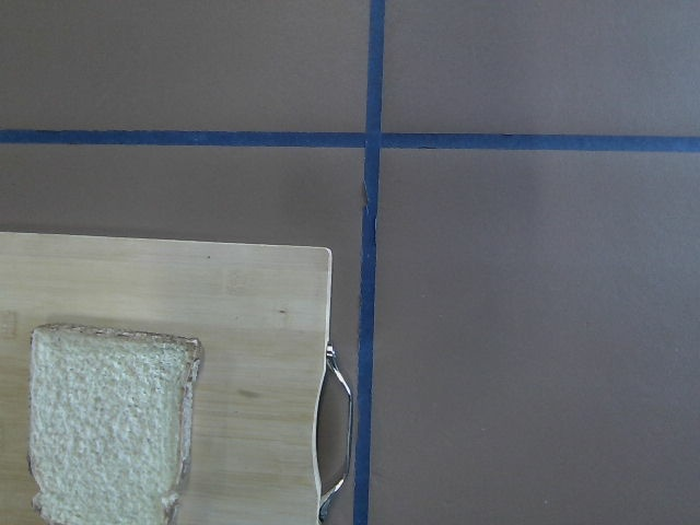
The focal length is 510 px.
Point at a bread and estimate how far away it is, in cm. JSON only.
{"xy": [111, 420], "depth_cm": 33.3}
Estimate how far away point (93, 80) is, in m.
0.363
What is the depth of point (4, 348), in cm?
34.8
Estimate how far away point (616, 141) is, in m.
0.337
